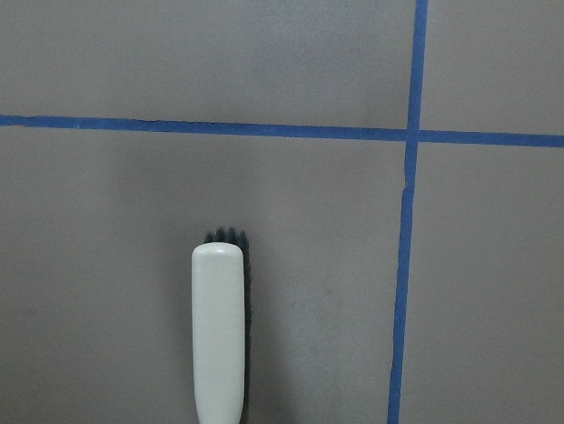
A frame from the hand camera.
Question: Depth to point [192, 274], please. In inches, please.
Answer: About 12.5 inches

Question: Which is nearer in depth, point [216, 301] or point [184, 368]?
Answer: Point [216, 301]

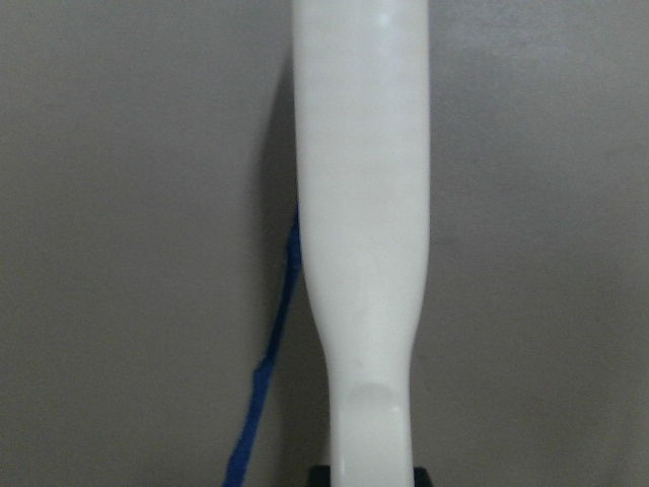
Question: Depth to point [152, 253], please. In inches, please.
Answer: About 9.5 inches

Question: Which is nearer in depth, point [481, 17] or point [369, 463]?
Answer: Point [369, 463]

